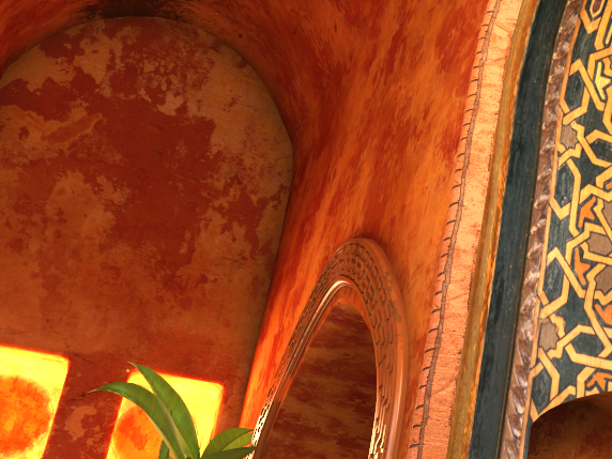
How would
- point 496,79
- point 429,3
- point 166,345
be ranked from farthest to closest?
point 166,345 > point 429,3 > point 496,79

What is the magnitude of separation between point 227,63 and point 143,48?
58 centimetres

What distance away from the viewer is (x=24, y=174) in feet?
23.4

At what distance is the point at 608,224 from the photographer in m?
2.97

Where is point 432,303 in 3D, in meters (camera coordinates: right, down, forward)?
(0.41, 0.24, 3.06)

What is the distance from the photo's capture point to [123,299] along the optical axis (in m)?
7.01

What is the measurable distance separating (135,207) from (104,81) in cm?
96

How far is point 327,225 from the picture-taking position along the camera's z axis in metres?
5.50

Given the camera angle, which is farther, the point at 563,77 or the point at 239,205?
the point at 239,205

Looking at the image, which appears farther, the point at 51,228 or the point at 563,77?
the point at 51,228

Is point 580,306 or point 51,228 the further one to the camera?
point 51,228

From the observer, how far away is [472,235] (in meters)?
2.85

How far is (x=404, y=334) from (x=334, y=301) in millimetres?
1450

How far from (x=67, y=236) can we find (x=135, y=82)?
4.13 ft

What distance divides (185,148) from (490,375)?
502 centimetres

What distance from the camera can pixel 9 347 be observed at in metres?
6.80

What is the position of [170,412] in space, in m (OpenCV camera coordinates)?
(-0.73, 1.06, 5.72)

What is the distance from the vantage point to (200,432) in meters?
7.58

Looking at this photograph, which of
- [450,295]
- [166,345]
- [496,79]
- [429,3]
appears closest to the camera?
[450,295]

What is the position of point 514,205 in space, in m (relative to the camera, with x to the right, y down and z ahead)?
(0.64, -0.08, 2.91)

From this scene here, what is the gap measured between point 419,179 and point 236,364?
11.9 ft

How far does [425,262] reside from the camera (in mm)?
3353

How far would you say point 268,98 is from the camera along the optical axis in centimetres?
769
